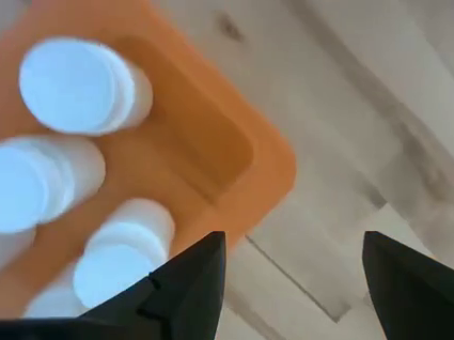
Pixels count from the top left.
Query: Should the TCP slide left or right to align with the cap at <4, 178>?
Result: Left
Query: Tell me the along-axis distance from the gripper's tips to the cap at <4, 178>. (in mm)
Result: Approx. 34 millimetres
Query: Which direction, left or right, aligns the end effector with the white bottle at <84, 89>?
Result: Left
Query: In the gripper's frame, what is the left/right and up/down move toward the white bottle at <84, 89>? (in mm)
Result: Left by 83 millimetres / up by 46 millimetres
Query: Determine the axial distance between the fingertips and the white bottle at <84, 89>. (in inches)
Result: Approx. 1.8 inches
